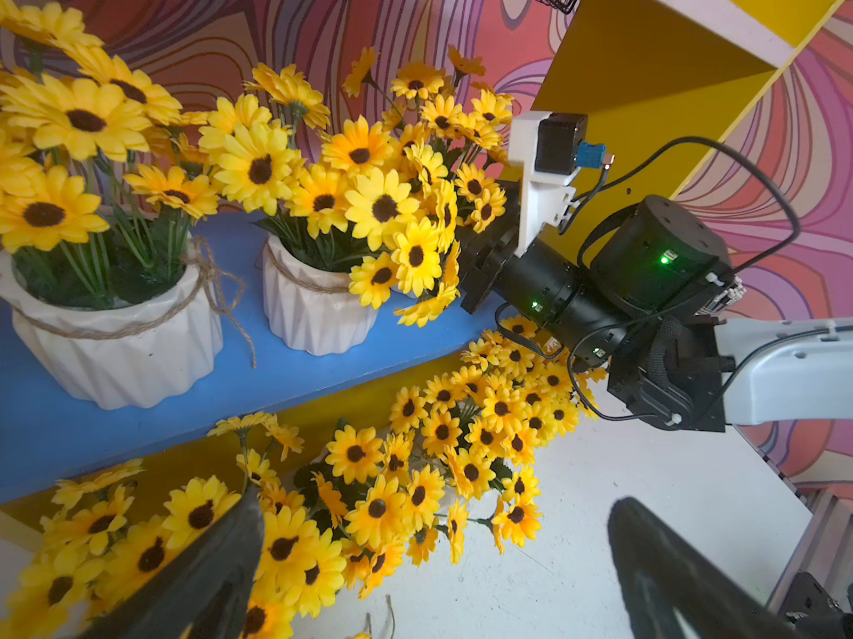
Tapping the blue board at x=53, y=437 on its left edge sends it which way, away from the centre or toward the centre of the image?
Toward the centre.

Suppose the arm on whichever side of the frame is closer handles the blue board at x=53, y=437. Is that the right-side arm?
No.

Going to the sunflower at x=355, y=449 and then back again, does the gripper move leftward first, in the camera's view?
Yes.

